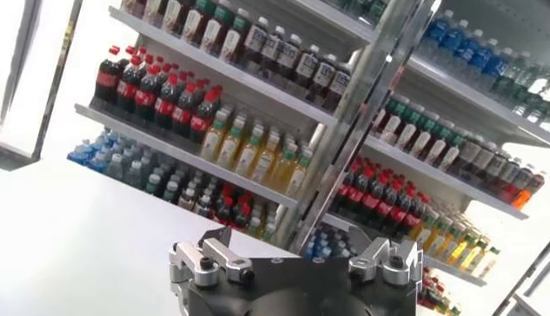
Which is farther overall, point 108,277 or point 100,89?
point 100,89

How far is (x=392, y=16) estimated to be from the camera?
40.77 inches

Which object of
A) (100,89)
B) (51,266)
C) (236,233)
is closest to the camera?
(51,266)

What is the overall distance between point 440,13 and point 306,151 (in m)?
0.779

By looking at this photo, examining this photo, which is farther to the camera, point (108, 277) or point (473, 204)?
point (473, 204)

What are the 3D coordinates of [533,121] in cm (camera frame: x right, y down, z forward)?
(108.4, -15.1, 117.8)

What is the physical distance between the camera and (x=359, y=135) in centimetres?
97.4

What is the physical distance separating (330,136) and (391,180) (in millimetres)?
439

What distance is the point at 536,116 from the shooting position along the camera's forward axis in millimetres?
1216

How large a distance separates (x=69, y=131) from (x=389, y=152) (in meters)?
1.671

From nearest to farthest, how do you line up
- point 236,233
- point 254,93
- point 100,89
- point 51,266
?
point 51,266 < point 236,233 < point 100,89 < point 254,93

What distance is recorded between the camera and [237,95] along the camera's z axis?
1345mm

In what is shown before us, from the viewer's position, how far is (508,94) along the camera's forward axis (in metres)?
1.178

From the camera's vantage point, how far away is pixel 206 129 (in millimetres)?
1085

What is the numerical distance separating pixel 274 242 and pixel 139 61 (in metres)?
0.889

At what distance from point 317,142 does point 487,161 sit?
73.2 cm

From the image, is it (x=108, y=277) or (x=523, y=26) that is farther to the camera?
(x=523, y=26)

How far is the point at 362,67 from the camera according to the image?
43.08 inches

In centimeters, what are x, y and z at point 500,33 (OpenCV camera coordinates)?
(109.0, -60.0, 135.7)

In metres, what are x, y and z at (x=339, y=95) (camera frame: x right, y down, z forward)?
(0.252, -0.242, 1.114)

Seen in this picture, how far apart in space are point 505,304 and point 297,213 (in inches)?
38.74

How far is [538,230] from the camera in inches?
56.71

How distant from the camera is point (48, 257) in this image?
0.357 m
